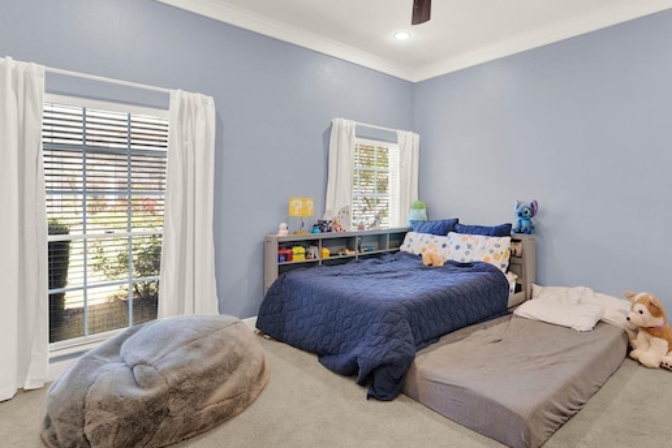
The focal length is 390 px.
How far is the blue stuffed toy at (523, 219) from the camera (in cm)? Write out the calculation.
Edge pixels: (533, 199), (529, 234)
Actual size ≈ 35.3 cm
Size in pixels = √((533 - 529)² + (234 - 199)²) = 35 px
Depth = focal length · actual size / size in pixels = 390 · 35.3 / 35 = 393.3 cm
